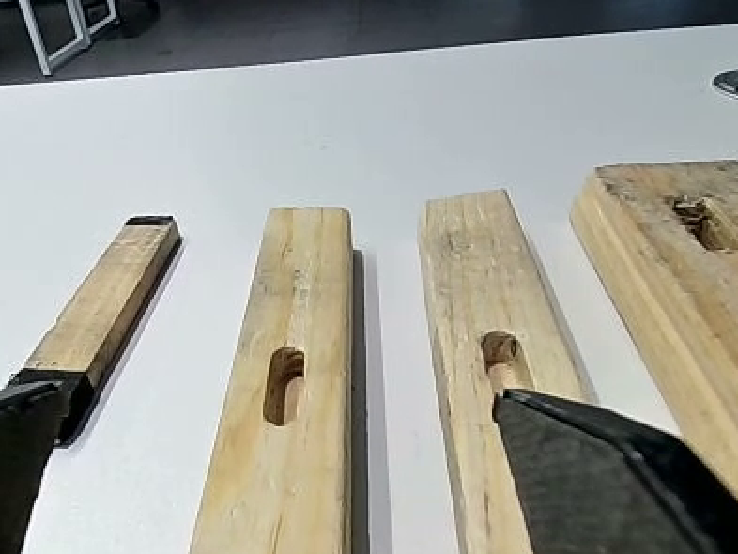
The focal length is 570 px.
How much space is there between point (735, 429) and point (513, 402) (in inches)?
3.44

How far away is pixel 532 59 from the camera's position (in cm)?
46.0

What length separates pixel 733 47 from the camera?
17.87 inches

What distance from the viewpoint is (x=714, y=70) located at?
41.8 cm

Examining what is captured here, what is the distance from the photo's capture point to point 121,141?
37.6 cm

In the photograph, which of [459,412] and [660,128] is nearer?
[459,412]

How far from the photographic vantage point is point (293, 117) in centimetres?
39.4

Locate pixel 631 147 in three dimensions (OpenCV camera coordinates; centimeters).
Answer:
(13.4, -6.4, 33.0)

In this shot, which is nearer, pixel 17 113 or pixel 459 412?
pixel 459 412

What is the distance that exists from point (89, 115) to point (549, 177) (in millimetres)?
318

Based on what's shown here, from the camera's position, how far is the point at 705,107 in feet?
1.210

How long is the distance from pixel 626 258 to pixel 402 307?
0.076 metres

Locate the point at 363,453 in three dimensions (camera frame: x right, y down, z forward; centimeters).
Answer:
(-0.1, 5.2, 16.3)

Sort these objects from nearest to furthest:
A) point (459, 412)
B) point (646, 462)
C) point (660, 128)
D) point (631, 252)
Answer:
point (646, 462)
point (459, 412)
point (631, 252)
point (660, 128)

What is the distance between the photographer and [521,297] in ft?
0.619

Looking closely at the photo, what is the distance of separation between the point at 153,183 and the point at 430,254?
0.186 m

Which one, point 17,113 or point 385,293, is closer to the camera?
point 385,293

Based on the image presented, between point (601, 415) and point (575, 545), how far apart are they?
0.017 meters

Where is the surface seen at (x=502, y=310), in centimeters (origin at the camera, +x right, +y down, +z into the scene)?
(4.1, 1.1, 18.3)

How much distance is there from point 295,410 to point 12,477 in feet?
0.303

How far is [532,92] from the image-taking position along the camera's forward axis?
1.327 feet

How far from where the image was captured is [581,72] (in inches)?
16.91

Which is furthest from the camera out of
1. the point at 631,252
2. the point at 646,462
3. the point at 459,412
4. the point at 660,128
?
the point at 660,128
